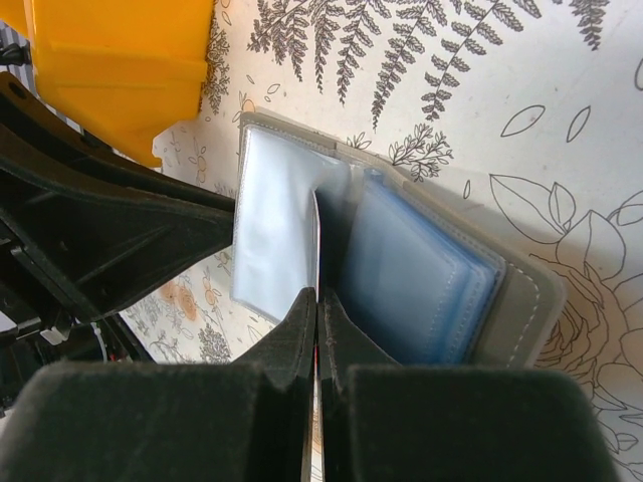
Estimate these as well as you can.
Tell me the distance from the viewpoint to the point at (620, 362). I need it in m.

0.102

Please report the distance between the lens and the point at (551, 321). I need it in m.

0.109

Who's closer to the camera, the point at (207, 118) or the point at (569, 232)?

point at (569, 232)

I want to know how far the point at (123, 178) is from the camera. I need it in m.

0.183

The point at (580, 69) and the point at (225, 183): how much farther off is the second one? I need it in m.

0.129

